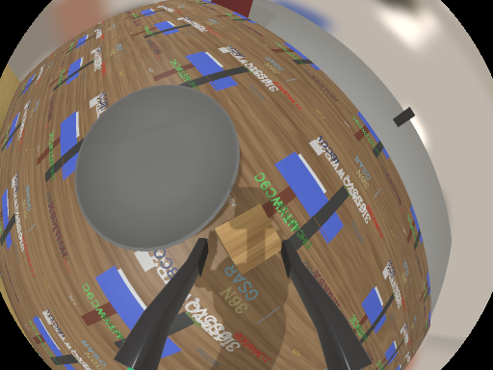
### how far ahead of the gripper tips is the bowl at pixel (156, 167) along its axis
~0.055 metres.

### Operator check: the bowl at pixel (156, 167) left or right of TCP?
Left.

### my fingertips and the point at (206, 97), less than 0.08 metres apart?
Nope.

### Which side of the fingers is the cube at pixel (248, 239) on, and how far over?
Right by 0.003 metres.

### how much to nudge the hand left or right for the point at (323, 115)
Right by 0.136 metres.

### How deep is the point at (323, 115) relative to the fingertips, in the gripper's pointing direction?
~0.169 metres.

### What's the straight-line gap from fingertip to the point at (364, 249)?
~0.203 metres.

